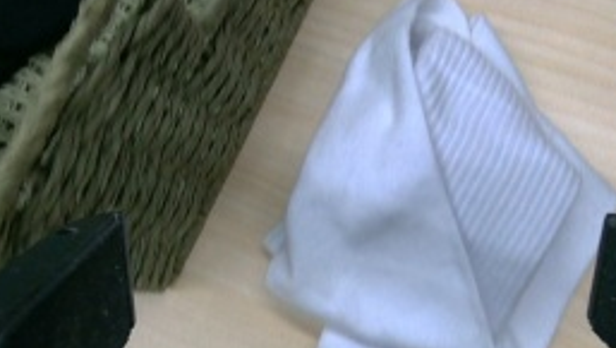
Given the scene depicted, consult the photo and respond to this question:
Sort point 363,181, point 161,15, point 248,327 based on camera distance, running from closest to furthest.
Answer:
1. point 161,15
2. point 363,181
3. point 248,327

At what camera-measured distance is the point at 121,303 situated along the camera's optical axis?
0.09 m

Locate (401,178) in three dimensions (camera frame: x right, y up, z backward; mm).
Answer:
(34, -2, -187)

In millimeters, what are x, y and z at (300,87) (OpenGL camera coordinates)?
(-3, 38, -237)

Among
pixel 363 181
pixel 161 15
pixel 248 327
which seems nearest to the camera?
pixel 161 15

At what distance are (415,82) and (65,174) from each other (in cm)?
12.1

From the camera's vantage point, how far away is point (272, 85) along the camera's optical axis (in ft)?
0.78

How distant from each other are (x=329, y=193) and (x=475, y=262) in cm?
6.3

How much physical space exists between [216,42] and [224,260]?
0.303ft

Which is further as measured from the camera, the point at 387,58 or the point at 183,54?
the point at 387,58

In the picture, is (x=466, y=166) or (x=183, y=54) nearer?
(x=183, y=54)

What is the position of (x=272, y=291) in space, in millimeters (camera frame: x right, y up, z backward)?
(-15, -49, -215)

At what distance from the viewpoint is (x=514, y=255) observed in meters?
0.20

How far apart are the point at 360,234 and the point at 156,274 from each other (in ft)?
0.26

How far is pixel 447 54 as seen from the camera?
20.2 cm

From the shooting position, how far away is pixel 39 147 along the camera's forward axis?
118 millimetres

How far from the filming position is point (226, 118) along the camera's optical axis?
0.21 meters

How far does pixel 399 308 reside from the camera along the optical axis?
0.665 ft

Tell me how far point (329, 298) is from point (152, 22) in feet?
0.41

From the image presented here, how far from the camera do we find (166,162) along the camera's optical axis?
6.90 inches

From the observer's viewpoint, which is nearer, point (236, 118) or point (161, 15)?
point (161, 15)

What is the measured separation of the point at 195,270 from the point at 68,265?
0.15 meters

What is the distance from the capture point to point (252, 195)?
227mm
